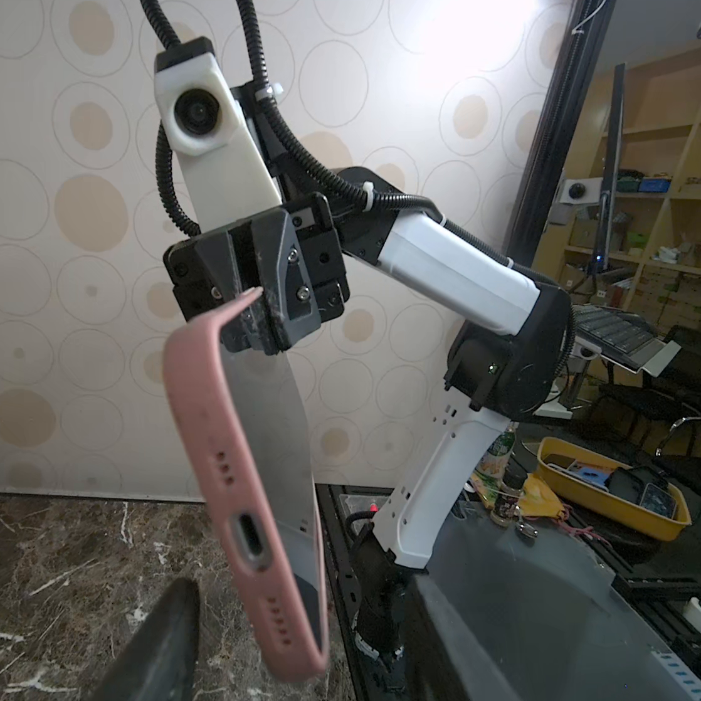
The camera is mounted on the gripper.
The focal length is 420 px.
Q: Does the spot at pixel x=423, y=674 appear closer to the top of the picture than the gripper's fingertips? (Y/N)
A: N.
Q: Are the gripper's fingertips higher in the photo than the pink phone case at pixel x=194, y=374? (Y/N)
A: N.
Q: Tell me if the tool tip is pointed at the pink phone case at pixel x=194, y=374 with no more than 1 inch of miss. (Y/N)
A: N
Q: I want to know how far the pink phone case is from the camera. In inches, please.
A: About 2.8 inches from the camera.
